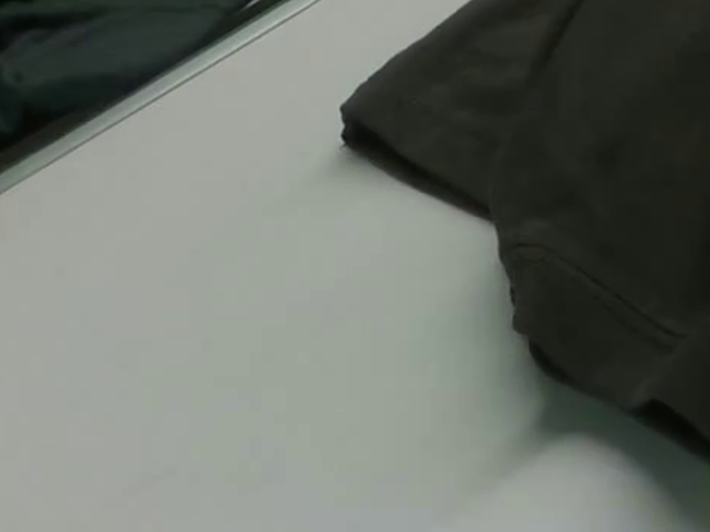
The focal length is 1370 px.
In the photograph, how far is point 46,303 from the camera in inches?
17.17

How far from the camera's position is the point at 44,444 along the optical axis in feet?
1.257

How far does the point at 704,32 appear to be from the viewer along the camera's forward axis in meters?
0.347

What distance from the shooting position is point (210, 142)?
477 millimetres

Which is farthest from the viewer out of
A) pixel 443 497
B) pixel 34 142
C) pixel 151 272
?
pixel 34 142

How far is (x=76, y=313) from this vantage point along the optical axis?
42.6 centimetres

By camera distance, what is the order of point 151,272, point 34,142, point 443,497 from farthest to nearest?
point 34,142
point 151,272
point 443,497

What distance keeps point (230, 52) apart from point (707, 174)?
0.241 metres

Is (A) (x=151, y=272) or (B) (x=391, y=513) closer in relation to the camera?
(B) (x=391, y=513)

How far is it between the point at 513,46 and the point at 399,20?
7.2 cm

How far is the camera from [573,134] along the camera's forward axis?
349 mm

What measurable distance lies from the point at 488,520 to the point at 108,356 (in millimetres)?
145

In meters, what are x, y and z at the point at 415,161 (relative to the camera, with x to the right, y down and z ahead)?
(0.018, -0.031, 0.413)

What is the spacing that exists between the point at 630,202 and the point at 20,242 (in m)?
0.228

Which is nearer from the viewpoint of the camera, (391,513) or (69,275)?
(391,513)

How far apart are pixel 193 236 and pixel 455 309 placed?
0.350ft

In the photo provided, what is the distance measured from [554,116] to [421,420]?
87 mm

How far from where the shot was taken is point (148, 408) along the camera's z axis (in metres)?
0.379

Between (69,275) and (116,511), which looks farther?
(69,275)

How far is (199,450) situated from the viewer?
35.8 centimetres

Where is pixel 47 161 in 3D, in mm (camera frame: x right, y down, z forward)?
(-109, -37, 505)

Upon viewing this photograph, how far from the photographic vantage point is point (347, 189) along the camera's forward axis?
42.7 cm

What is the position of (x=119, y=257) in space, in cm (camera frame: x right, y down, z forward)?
(-7.4, -0.2, 44.1)
